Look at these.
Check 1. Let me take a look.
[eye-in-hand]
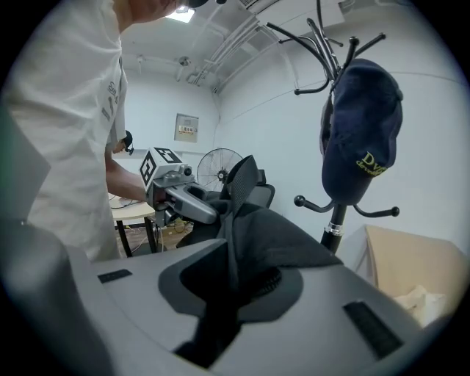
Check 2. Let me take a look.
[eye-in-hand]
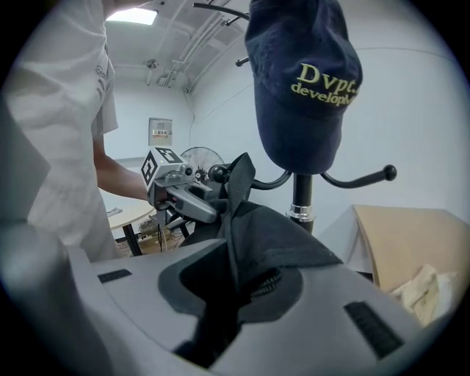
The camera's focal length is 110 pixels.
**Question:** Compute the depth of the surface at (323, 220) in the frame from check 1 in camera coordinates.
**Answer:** Around 0.91 meters.

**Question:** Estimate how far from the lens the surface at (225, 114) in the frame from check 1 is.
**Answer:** Around 2.11 meters.

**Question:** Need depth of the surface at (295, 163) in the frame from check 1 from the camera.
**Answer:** Around 1.14 meters.

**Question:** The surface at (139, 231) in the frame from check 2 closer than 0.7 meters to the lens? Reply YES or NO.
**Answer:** NO.

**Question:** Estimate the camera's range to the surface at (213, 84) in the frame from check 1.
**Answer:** Around 1.99 meters.

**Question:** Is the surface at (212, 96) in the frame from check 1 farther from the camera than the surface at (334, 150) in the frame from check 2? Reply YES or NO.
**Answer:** YES.

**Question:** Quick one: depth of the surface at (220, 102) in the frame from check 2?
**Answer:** Around 1.54 meters.

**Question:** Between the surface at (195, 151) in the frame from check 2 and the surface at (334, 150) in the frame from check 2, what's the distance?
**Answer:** Around 1.65 meters.

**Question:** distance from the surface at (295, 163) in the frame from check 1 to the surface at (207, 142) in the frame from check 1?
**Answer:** Around 1.86 meters.

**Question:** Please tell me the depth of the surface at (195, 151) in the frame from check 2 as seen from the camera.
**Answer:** Around 1.53 meters.

